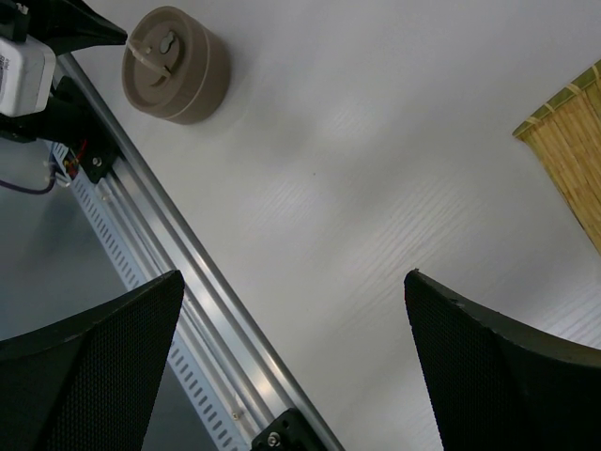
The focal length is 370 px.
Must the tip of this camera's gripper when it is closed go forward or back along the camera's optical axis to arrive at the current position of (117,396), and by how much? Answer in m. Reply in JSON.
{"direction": "back", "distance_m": 0.052}

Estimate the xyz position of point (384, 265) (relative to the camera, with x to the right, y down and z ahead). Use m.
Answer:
(0.074, 0.032, 0.323)

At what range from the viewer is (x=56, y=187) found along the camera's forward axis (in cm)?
59.3

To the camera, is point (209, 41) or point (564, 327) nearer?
point (564, 327)

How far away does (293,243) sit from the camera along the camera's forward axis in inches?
14.62

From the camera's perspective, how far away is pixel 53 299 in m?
0.586

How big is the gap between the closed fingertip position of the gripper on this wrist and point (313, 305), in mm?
216

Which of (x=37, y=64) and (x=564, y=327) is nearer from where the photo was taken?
(x=37, y=64)

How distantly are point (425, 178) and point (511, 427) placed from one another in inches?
9.97

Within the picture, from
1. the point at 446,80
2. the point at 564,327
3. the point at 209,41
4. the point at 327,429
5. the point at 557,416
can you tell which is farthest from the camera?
the point at 209,41

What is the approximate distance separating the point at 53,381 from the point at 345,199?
0.293 m

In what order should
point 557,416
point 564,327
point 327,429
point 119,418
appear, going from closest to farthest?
point 557,416 < point 119,418 < point 564,327 < point 327,429

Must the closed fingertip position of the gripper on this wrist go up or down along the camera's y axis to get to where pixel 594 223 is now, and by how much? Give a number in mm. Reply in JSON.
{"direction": "up", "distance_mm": 24}

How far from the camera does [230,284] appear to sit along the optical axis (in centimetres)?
41.0

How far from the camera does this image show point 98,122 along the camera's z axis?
0.537 metres

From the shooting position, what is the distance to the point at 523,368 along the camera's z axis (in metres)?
0.073

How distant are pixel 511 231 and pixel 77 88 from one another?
0.623 m

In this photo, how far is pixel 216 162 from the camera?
1.403ft

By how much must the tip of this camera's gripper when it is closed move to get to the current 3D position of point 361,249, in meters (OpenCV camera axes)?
(0.059, -0.001, 0.186)

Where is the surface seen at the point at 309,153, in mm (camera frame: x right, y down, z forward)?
(9, -74, 366)

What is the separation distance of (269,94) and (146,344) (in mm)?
332

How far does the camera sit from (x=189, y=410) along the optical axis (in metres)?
0.434

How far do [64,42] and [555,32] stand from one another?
0.366 metres

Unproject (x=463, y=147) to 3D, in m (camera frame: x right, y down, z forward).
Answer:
(0.131, -0.065, 0.294)

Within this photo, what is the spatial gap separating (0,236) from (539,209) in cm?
85.6

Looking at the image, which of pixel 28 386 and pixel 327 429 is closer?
pixel 28 386

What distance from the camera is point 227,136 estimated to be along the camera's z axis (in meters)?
0.420
